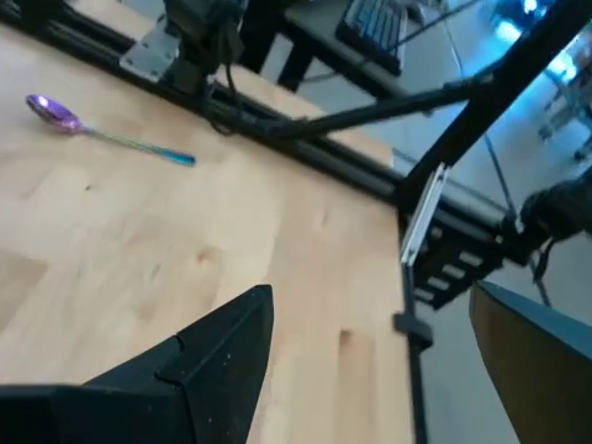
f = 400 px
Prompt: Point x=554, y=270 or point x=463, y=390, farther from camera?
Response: Point x=554, y=270.

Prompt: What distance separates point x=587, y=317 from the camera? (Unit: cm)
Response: Approximately 241 cm.

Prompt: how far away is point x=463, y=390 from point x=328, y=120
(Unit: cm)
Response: Approximately 152 cm.

